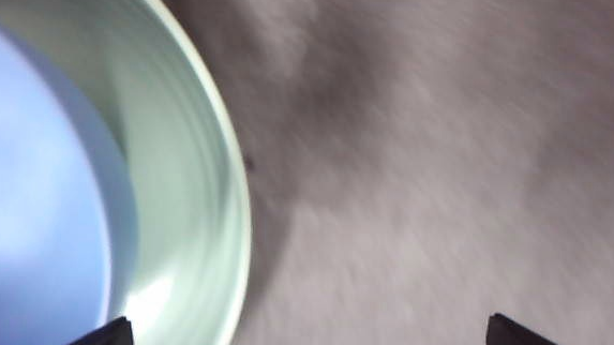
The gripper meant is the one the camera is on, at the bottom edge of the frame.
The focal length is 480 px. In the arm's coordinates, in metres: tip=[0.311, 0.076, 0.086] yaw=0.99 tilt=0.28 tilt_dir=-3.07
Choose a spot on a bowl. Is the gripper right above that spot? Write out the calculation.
Bowl: pixel (23, 196)
Spot straight below the gripper: (339, 270)
Gap right in the image ≈ -0.122 m
Gap up in the image ≈ 0.025 m
Image right, in the arm's axes = (cos(yaw), sin(yaw)) = (cos(0.99), sin(0.99)) = (0.549, 0.836)
Image up, in the arm's axes = (-sin(yaw), cos(yaw)) = (-0.836, 0.549)
Move = gap right × image right + gap up × image up = -0.122 × (0.549, 0.836) + 0.025 × (-0.836, 0.549) = (-0.088, -0.088) m
Goal = tip + move = (0.311, 0.076) + (-0.088, -0.088) = (0.223, -0.012) m
Length of the move = √((-0.088)² + (-0.088)²) = 0.124 m
Lined up (within 0.02 m)? 0.124 ≥ 0.02, so no
